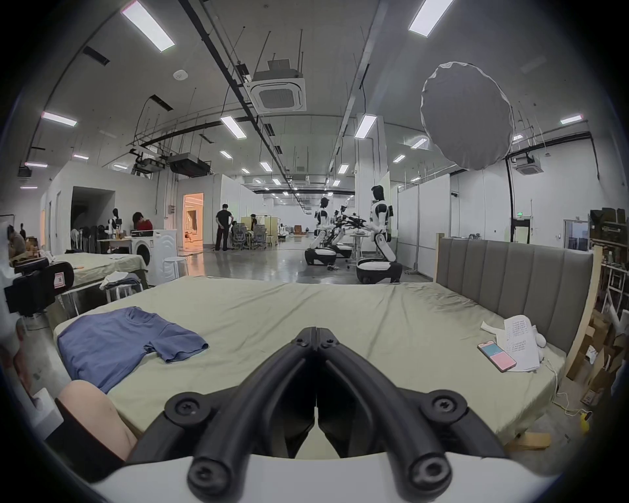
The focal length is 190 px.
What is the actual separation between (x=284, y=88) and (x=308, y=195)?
630.2cm

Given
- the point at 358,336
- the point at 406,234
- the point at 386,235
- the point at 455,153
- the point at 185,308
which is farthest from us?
the point at 406,234

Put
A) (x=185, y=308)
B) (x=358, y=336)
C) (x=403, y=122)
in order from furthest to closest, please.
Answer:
(x=403, y=122) > (x=185, y=308) > (x=358, y=336)

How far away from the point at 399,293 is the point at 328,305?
487 millimetres

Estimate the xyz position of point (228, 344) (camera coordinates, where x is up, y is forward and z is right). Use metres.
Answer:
(-0.294, 0.501, -0.270)

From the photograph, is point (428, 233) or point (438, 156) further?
point (438, 156)

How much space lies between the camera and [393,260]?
2.818 meters

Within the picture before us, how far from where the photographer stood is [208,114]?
479.4 centimetres

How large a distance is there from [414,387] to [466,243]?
959 millimetres

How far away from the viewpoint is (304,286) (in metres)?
1.188

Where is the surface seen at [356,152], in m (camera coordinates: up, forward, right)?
(3.692, 6.228, 1.573)

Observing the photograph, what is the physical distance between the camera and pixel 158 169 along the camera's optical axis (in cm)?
542.3

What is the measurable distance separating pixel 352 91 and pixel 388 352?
5127mm

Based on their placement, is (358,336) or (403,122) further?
(403,122)

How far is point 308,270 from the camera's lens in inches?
154.57

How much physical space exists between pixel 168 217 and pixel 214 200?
7.250 ft

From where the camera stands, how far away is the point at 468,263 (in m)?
0.862

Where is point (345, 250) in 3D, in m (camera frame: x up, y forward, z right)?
(0.039, 5.350, 0.889)

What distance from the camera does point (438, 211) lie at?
263.7cm

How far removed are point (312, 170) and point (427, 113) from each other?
8.467 meters

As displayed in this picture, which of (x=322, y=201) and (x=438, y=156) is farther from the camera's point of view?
(x=438, y=156)

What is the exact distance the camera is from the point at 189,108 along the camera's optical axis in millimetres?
4212

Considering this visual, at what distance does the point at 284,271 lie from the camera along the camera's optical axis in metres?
3.874
